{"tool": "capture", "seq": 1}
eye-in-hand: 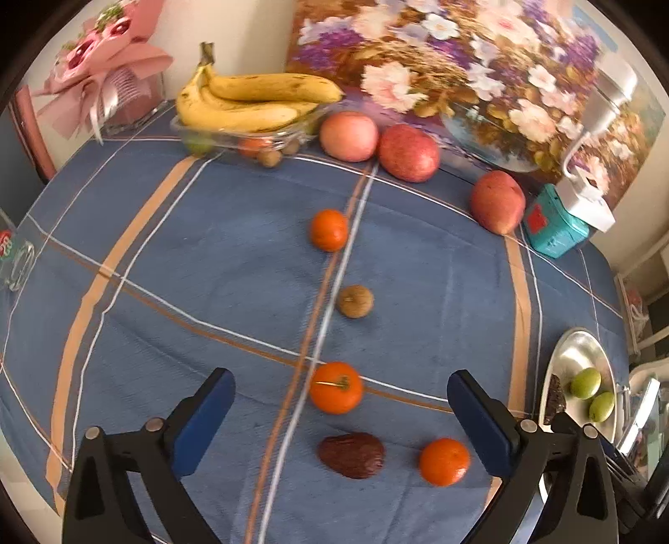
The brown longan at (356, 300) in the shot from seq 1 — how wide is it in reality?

0.03 m

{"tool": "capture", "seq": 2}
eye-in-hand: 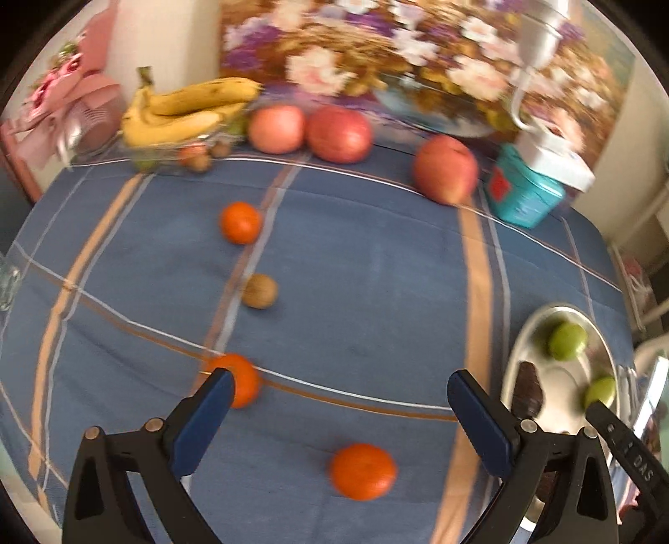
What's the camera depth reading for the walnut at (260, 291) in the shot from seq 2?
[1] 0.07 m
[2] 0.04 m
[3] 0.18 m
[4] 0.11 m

[3]

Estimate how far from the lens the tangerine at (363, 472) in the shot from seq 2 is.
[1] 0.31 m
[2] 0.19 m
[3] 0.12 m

[3]

